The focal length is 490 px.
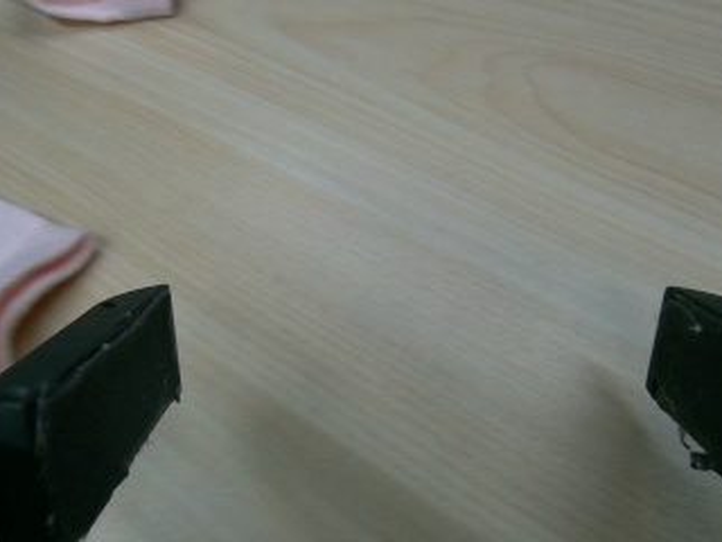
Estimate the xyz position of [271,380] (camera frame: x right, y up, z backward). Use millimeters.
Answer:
(-21, -26, -115)

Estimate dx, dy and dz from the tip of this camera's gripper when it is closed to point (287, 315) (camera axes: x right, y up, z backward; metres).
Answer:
(-0.028, -0.004, -0.010)

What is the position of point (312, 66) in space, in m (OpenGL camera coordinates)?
(-0.016, 0.068, -0.162)

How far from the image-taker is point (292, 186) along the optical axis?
0.140m

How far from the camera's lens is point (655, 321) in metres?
0.111

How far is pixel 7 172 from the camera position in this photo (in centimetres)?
15.7

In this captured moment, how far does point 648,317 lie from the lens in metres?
0.111

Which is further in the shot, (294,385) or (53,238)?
(53,238)

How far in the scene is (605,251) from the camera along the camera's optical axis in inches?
4.71

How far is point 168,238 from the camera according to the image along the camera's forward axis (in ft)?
0.450

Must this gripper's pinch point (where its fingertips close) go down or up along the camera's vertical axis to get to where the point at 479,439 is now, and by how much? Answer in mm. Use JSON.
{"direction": "down", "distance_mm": 29}

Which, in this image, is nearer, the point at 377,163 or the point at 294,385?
the point at 294,385

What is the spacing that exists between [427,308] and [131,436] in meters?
0.069

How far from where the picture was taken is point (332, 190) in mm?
138

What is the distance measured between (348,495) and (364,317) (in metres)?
0.040

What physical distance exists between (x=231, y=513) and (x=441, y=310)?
6.4cm

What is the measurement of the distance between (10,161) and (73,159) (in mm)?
22

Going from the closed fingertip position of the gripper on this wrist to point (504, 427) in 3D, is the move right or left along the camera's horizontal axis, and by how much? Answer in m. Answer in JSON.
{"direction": "right", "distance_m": 0.020}

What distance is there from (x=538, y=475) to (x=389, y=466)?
0.031 m

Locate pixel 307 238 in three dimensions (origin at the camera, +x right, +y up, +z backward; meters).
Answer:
(-0.014, 0.009, -0.132)

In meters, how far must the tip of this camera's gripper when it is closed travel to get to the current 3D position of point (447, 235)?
0.025

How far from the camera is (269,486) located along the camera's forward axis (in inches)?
4.11

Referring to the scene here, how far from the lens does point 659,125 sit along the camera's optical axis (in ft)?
0.443

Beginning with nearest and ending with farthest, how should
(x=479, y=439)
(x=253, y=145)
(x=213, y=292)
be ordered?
(x=479, y=439)
(x=213, y=292)
(x=253, y=145)

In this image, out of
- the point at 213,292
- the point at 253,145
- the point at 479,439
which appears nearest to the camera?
the point at 479,439
